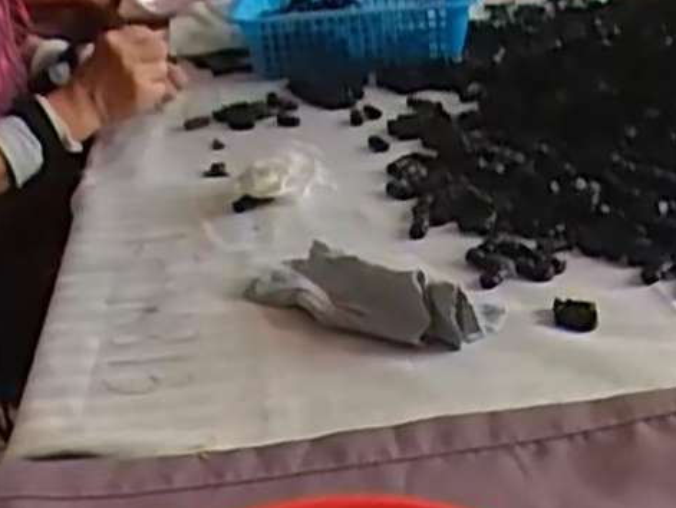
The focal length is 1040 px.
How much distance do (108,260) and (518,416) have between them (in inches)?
15.31

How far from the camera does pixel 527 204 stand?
82.8cm

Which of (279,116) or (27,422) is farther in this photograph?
(279,116)

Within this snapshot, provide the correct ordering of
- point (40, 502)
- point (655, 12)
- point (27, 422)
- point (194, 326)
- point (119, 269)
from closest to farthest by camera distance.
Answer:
1. point (40, 502)
2. point (27, 422)
3. point (194, 326)
4. point (119, 269)
5. point (655, 12)

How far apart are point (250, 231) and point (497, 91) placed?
1.259 feet

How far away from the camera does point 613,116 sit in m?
0.935

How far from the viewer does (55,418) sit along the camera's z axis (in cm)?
61.6

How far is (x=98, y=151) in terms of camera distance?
1075 mm

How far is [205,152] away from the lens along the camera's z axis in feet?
3.473

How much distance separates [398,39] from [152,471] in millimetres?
835

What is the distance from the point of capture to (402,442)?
1.851 ft

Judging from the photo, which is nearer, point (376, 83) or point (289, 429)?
point (289, 429)

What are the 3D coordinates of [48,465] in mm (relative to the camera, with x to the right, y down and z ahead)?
(-153, 112, 553)

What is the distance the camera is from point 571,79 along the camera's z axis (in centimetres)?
98.1

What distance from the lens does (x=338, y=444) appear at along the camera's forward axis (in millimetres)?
565

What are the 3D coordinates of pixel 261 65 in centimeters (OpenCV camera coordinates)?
(-9.5, -23.6, 132.5)

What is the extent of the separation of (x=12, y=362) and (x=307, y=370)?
60.7cm

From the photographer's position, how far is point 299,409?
1.996 feet

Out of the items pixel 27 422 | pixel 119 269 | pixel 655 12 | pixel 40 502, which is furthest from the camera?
pixel 655 12

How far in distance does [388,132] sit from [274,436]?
0.554 meters

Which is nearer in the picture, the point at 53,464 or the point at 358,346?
the point at 53,464

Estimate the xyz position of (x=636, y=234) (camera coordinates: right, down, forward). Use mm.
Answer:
(221, -14, 767)

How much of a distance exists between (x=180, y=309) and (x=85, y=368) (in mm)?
95
